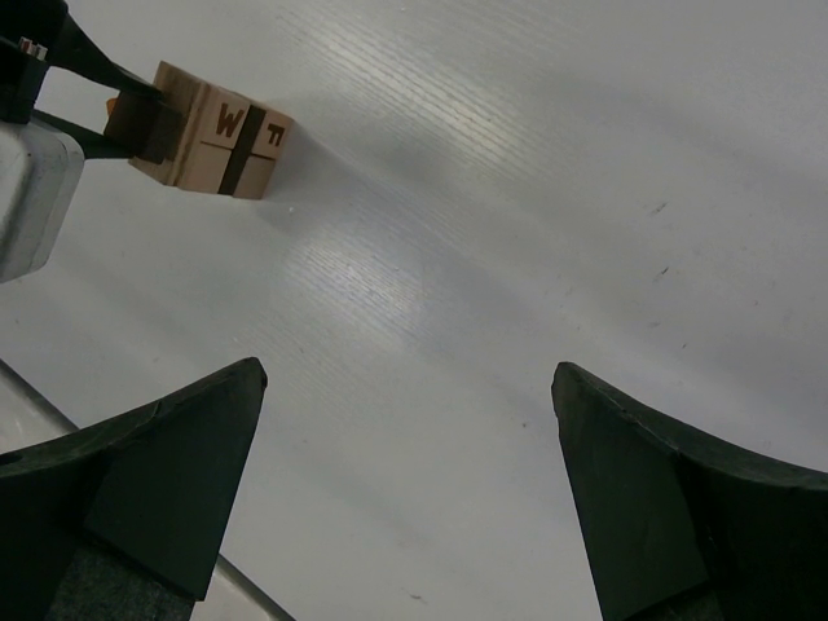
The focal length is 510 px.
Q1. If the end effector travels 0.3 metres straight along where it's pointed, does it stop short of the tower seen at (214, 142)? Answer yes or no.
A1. no

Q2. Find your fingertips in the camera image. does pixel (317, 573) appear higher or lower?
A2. Pixel (317, 573) is lower in the camera image.

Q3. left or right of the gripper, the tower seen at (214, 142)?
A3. For the tower seen at (214, 142), it's left.

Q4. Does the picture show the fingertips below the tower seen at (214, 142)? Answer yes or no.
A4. Yes.

